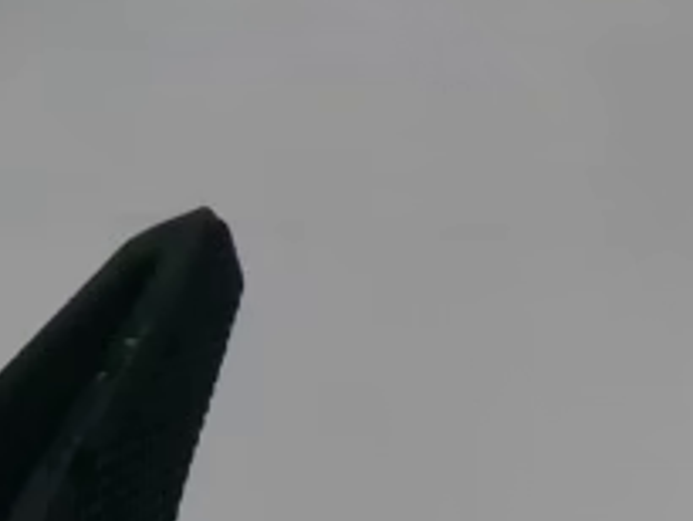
Between point (427, 11) and point (309, 184), the one that comes first in depth is point (309, 184).
Between point (241, 106) and point (593, 224), the one that comes first in depth is point (593, 224).
The distance between the lens and point (234, 350) is 31 cm.
The camera is separated from point (332, 204) by 35 cm.
The range from the camera to point (505, 323) is 31 cm.
